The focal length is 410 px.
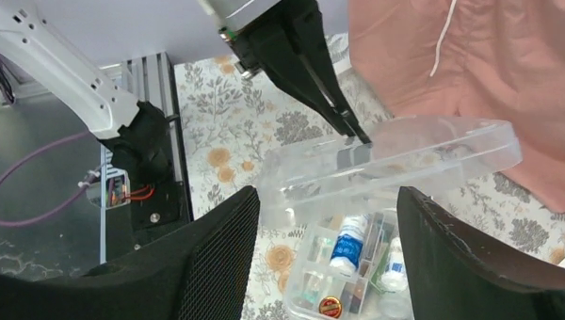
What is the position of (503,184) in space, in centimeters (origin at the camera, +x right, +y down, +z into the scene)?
(37.3, 4.1, 65.1)

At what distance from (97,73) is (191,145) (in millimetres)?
235

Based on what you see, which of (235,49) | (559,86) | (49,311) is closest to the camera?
(49,311)

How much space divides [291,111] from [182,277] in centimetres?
70.8

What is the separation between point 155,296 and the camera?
6.6 centimetres

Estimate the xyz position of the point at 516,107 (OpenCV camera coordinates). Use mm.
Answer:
(346, -77, 562)

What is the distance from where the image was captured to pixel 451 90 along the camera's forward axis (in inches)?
25.52

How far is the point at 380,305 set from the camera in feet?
1.53

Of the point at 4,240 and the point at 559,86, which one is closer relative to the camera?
the point at 559,86

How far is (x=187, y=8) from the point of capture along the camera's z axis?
818 millimetres

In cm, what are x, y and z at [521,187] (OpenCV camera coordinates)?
(40.1, 4.7, 64.3)

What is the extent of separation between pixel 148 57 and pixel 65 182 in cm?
30.7

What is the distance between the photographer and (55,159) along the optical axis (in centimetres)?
74.3

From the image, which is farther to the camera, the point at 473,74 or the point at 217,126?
the point at 217,126

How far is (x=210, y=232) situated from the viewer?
0.328 feet

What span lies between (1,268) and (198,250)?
68.3 centimetres

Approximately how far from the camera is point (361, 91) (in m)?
0.79

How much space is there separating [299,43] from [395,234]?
0.30m

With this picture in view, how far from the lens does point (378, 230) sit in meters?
0.49

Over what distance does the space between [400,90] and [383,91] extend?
1.26 inches

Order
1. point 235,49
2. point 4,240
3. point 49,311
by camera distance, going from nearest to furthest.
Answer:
1. point 49,311
2. point 235,49
3. point 4,240

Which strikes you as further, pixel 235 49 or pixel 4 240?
pixel 4 240

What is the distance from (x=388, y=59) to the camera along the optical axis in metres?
0.65
